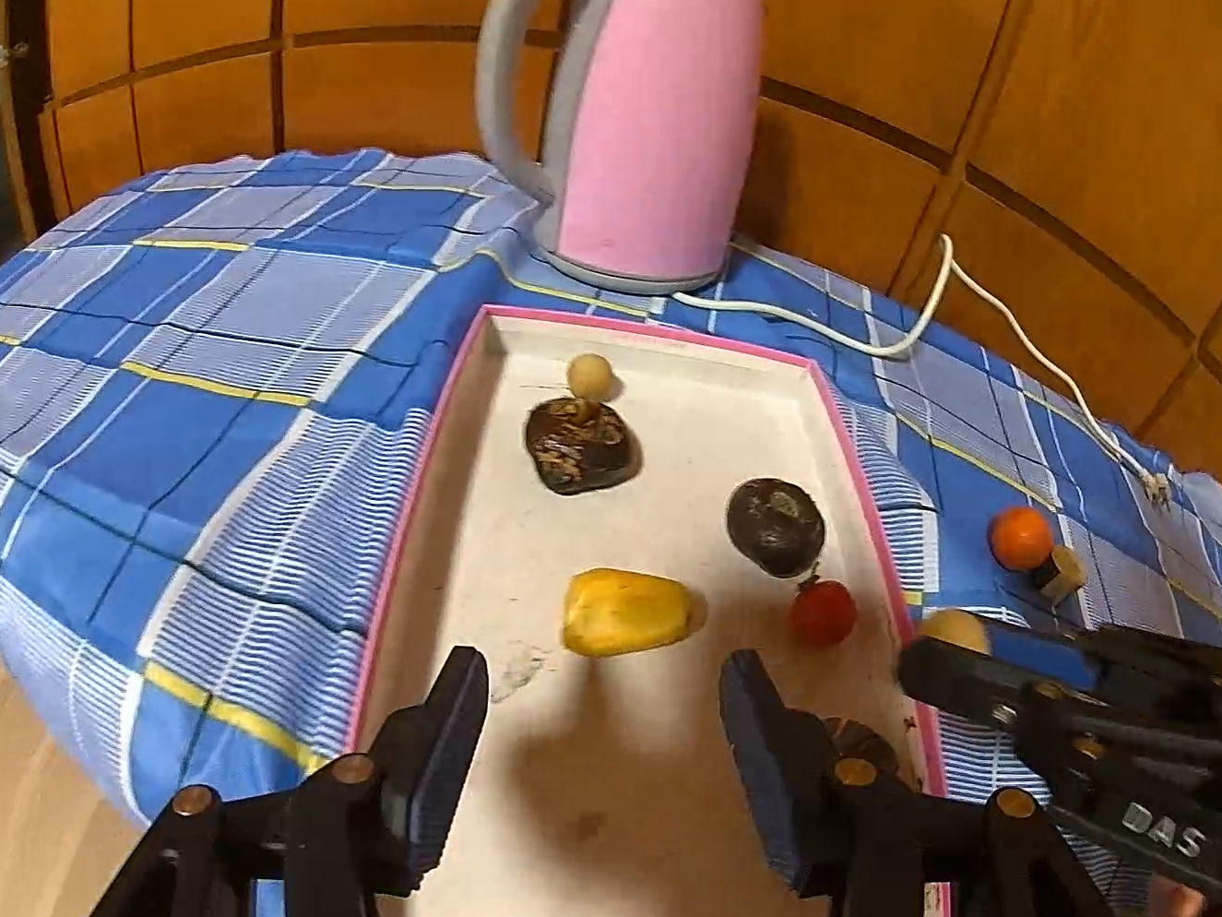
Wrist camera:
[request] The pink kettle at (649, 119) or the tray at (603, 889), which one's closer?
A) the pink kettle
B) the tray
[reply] B
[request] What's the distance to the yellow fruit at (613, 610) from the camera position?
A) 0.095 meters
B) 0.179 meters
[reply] B
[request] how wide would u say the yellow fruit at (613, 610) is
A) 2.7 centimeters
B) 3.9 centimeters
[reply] A
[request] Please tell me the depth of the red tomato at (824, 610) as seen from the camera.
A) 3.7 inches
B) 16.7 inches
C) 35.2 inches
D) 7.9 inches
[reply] D
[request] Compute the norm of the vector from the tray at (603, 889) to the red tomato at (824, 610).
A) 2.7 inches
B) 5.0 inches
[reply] B
